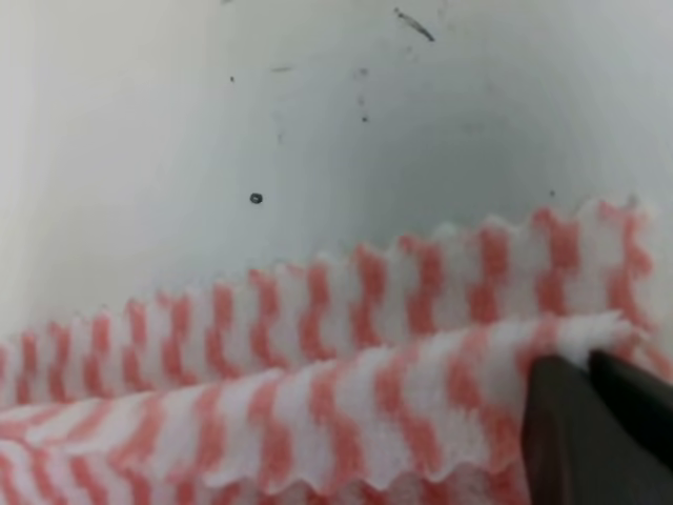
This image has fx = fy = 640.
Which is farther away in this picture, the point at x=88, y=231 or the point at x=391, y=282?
point at x=88, y=231
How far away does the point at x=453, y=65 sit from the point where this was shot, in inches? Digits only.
6.1
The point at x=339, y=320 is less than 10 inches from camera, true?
Yes.
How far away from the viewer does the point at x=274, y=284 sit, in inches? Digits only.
6.5
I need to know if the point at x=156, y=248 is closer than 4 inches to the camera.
No.
